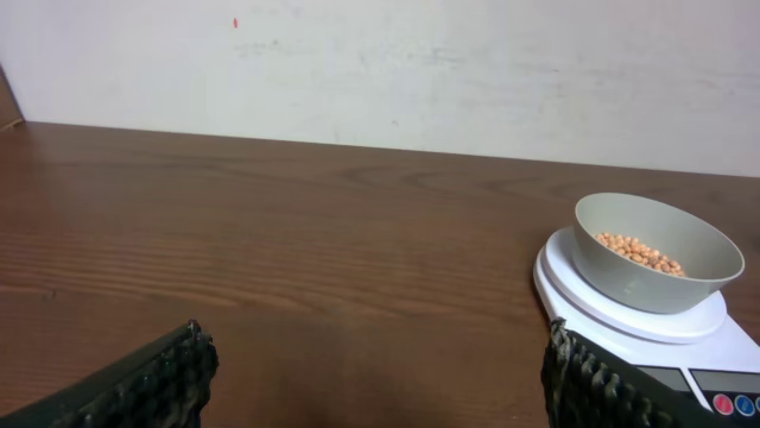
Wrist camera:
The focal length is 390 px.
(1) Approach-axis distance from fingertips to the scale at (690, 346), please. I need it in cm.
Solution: 14.3
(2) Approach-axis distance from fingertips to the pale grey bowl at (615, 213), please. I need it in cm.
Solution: 25.1
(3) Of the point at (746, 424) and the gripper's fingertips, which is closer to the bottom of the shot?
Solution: the point at (746, 424)
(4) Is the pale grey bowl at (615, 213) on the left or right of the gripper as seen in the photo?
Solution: right
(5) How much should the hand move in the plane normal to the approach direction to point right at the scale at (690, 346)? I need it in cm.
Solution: right 23.1, down 14.2
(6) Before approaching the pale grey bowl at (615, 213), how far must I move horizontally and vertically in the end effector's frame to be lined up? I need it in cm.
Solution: right 21.7, down 8.4
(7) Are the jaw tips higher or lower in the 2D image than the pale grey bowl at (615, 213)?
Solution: lower
